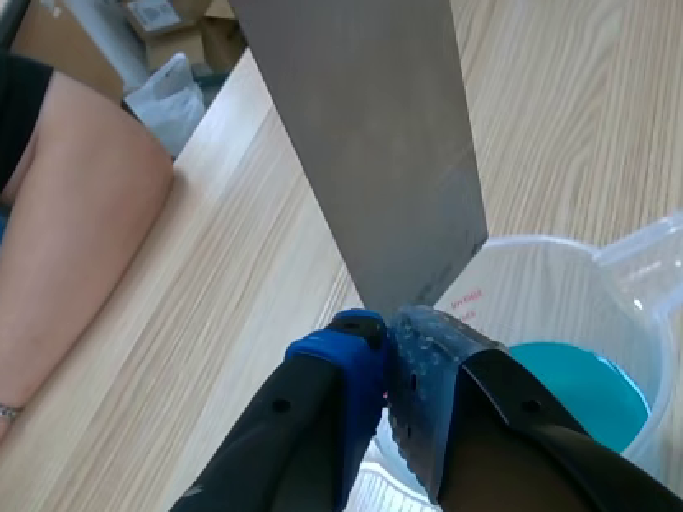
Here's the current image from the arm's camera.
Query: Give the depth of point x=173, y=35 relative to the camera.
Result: 203.8 cm, roughly.
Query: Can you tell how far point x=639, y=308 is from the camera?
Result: Approximately 18.4 cm.
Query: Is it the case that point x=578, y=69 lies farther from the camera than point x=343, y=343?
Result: yes
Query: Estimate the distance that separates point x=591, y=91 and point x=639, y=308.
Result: Close to 22.0 cm.
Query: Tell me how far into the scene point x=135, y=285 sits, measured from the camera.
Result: Its depth is about 43.8 cm.
